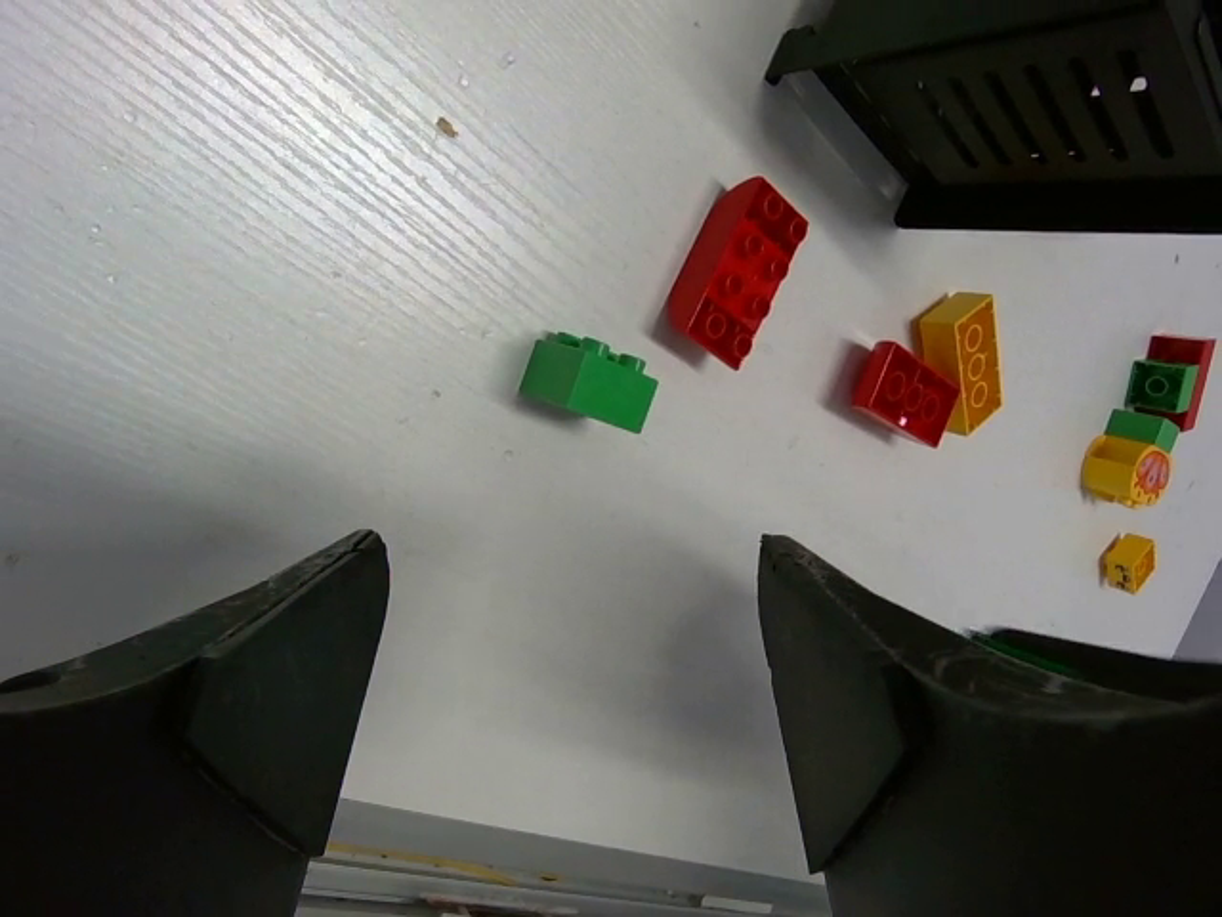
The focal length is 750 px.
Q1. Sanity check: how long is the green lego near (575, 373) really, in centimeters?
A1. 4.3 centimeters

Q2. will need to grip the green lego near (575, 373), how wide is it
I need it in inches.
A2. 0.9 inches

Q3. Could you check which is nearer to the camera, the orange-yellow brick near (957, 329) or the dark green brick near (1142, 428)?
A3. the orange-yellow brick

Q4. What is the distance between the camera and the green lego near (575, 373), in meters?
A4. 0.233 meters

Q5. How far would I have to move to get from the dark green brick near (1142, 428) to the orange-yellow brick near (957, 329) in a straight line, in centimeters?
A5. 25.3 centimeters

